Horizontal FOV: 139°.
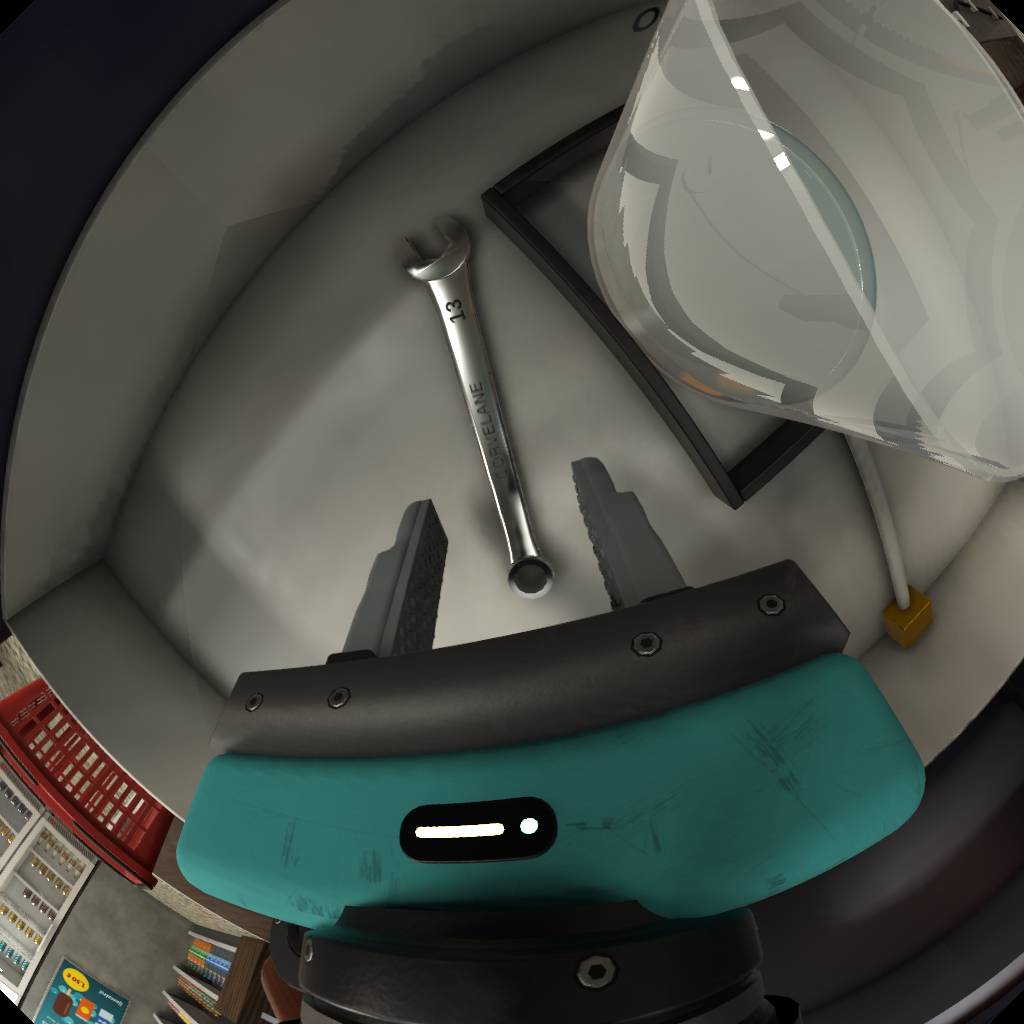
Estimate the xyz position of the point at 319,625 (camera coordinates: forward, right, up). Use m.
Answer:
(0.211, -0.106, -0.063)

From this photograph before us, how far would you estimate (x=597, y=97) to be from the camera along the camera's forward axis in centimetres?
12.3

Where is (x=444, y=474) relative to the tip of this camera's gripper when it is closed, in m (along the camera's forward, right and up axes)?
(0.030, -0.028, 0.013)

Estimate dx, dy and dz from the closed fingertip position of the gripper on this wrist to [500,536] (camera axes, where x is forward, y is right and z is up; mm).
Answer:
(38, -3, -14)

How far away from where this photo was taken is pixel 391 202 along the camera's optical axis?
0.143 metres

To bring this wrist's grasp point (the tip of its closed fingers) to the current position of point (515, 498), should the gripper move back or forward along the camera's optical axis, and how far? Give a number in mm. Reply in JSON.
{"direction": "forward", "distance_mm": 26}

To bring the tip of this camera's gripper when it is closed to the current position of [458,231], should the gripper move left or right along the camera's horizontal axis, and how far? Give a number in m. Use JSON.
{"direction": "left", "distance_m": 0.020}

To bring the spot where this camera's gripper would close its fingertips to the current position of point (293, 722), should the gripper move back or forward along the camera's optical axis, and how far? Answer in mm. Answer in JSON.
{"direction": "back", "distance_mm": 94}

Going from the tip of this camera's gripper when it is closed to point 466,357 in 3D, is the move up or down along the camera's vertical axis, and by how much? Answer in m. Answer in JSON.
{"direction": "up", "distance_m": 0.059}

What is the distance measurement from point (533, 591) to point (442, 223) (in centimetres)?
16.6

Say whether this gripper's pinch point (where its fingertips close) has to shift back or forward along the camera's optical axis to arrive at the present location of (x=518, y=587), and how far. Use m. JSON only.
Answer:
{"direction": "forward", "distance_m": 0.038}

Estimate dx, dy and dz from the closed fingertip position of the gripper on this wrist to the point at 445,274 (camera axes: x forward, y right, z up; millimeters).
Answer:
(-3, -25, 92)

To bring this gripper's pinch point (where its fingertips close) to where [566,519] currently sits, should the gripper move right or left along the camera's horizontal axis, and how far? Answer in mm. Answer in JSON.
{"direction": "right", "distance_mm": 26}

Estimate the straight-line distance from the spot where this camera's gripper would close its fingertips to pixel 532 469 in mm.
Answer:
33

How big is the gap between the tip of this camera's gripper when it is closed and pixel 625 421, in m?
0.065

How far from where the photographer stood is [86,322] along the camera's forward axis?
0.270 ft

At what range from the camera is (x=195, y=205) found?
88 millimetres

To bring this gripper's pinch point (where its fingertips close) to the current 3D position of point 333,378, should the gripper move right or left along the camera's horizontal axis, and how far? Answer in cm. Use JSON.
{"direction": "left", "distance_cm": 7.7}
